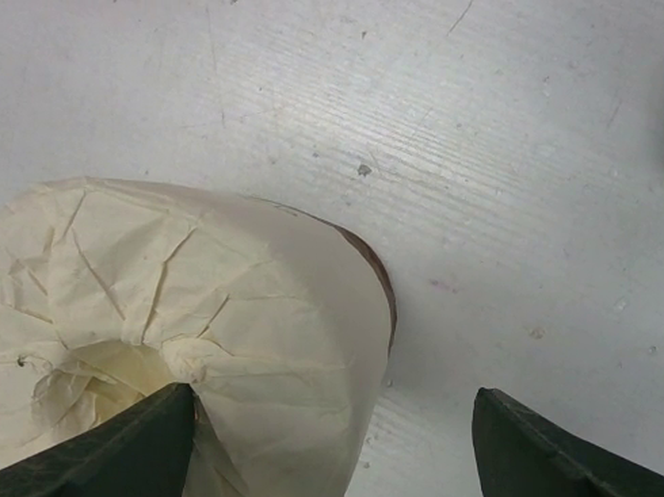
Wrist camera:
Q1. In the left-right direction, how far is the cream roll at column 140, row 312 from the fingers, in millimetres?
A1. 44 mm to the left

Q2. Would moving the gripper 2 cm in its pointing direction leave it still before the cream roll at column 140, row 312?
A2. no

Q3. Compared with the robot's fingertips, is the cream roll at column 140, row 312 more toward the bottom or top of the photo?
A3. top

